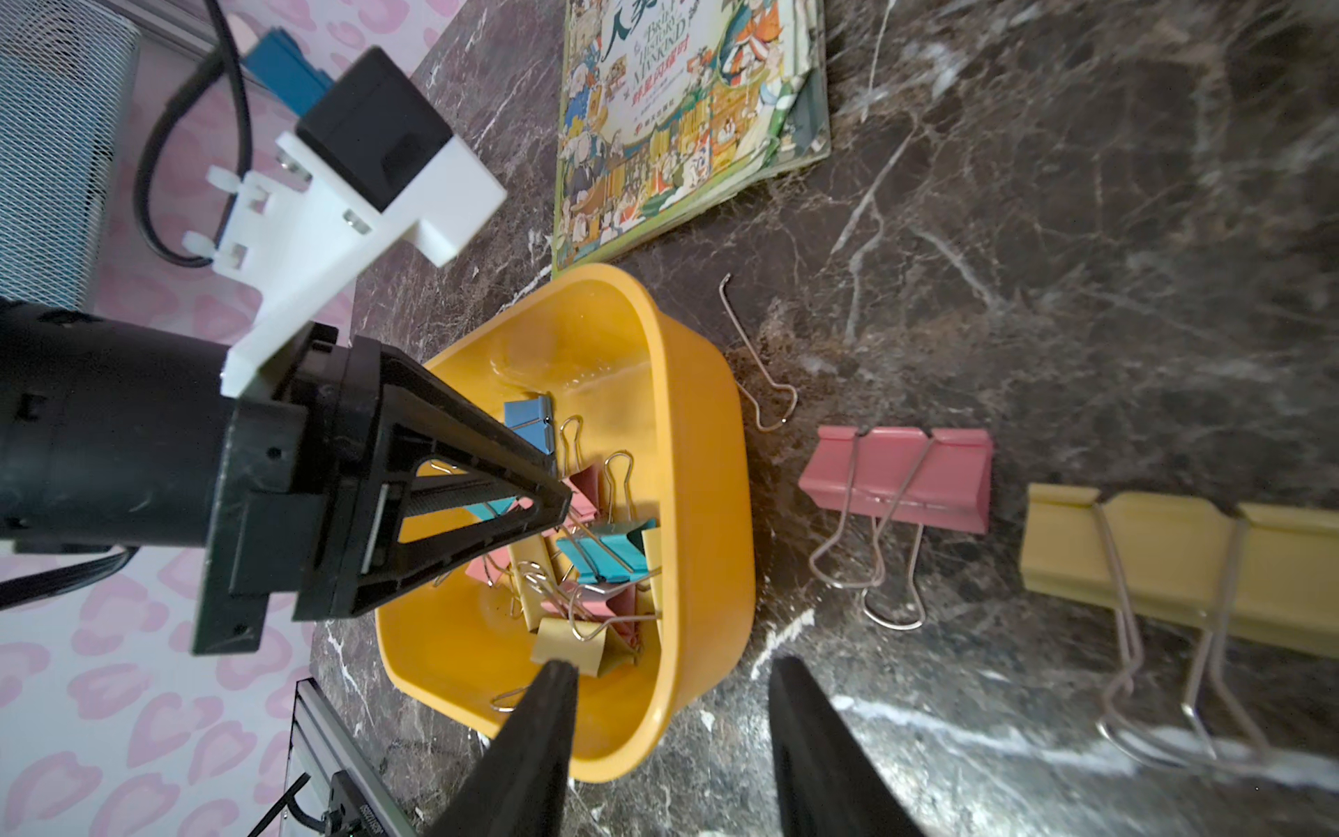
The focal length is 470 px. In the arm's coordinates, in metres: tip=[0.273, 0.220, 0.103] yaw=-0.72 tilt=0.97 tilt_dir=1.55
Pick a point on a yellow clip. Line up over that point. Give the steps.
Yellow clip: at (1174, 566)
Spot straight below the gripper: (851, 625)
Gap right in the image ≈ 0.079 m
Gap up in the image ≈ 0.022 m
Image right, in the arm's axes = (cos(yaw), sin(yaw)) = (cos(-0.72), sin(-0.72)) = (0.752, -0.659)
Image up, in the arm's axes = (-sin(yaw), cos(yaw)) = (0.659, 0.752)
Move = gap right * image right + gap up * image up = 0.079 * (0.752, -0.659) + 0.022 * (0.659, 0.752) = (0.074, -0.036) m
Goal = tip + move = (0.273, 0.220) + (0.074, -0.036) = (0.347, 0.184) m
Length of the move = sqrt(0.074^2 + (-0.036)^2) = 0.082 m
Lined up already (within 0.02 m)? 0.082 >= 0.02, so no
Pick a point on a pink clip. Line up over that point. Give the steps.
Pink clip: at (898, 478)
Spot straight below the gripper: (851, 625)
Gap right in the image ≈ 0.026 m
Gap up in the image ≈ 0.044 m
Image right, in the arm's axes = (cos(yaw), sin(yaw)) = (cos(-0.72), sin(-0.72)) = (0.752, -0.659)
Image up, in the arm's axes = (-sin(yaw), cos(yaw)) = (0.659, 0.752)
Move = gap right * image right + gap up * image up = 0.026 * (0.752, -0.659) + 0.044 * (0.659, 0.752) = (0.049, 0.016) m
Goal = tip + move = (0.273, 0.220) + (0.049, 0.016) = (0.322, 0.236) m
Length of the move = sqrt(0.049^2 + 0.016^2) = 0.052 m
Lined up already (within 0.02 m)? 0.052 >= 0.02, so no
